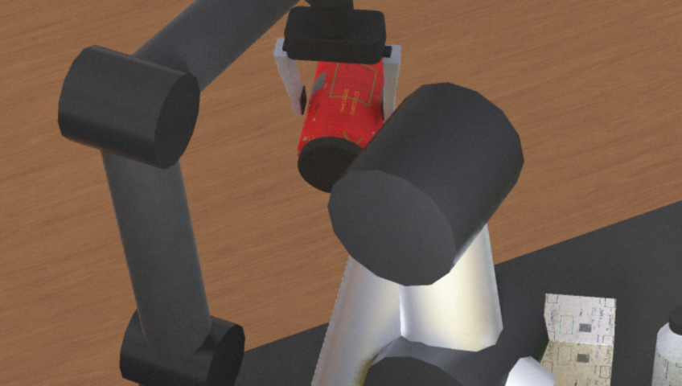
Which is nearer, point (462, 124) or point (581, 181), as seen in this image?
point (462, 124)

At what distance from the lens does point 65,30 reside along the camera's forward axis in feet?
13.604

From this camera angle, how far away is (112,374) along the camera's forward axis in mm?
3557

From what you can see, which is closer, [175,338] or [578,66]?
[175,338]

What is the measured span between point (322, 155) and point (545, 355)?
394mm

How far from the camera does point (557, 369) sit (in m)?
2.490

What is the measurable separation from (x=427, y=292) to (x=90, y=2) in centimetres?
228.5

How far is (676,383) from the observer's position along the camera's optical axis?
262.4 centimetres

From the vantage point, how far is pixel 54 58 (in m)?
4.091

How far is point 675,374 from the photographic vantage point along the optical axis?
8.581 ft

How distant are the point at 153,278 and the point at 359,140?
413mm

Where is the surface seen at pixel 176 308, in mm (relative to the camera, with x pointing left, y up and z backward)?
(155, -109, -2442)

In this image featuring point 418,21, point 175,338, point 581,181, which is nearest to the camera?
point 175,338

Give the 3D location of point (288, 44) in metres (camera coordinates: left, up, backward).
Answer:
(0.055, 0.155, -2.701)

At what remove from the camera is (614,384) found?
2667 millimetres

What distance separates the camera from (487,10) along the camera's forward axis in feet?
13.732

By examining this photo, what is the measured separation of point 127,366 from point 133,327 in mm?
39

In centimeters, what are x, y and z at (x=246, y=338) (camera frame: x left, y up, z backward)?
(13.2, -20.4, -361.0)

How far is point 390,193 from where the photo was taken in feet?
6.322

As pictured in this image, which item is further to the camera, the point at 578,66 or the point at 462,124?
the point at 578,66

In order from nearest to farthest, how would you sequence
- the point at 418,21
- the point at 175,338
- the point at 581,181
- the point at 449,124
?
the point at 449,124, the point at 175,338, the point at 581,181, the point at 418,21

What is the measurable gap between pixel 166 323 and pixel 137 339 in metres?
0.074

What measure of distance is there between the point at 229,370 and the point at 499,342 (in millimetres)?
553
